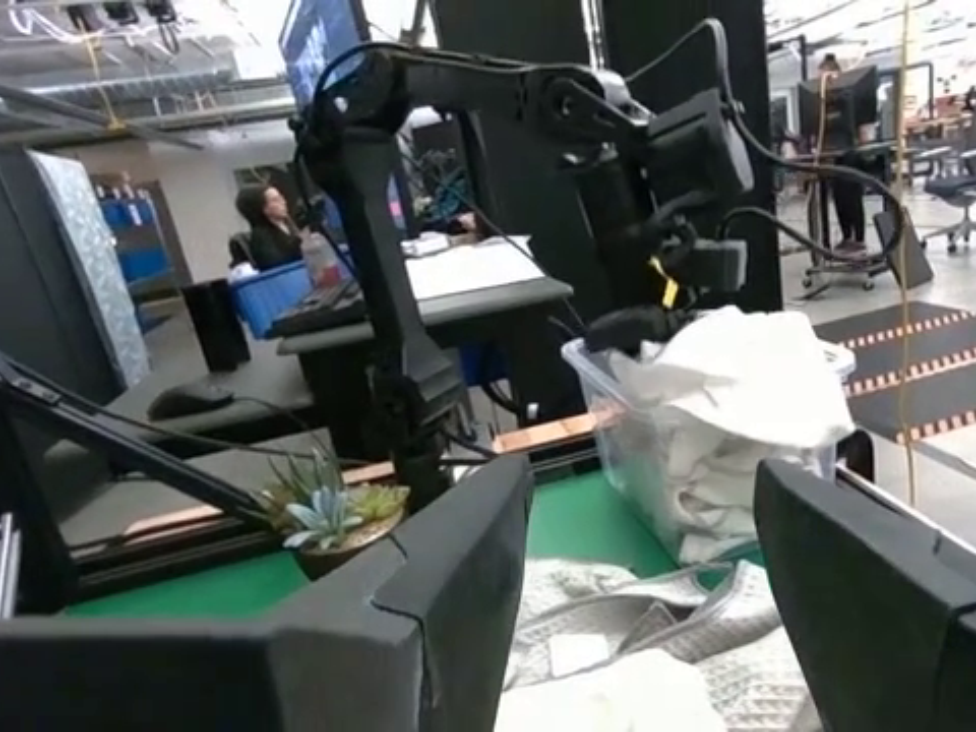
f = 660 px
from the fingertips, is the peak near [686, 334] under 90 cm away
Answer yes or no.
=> yes
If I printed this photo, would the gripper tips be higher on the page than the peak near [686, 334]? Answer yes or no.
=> no
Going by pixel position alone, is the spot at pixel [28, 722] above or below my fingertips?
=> below
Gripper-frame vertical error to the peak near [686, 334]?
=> down: 9.3 cm
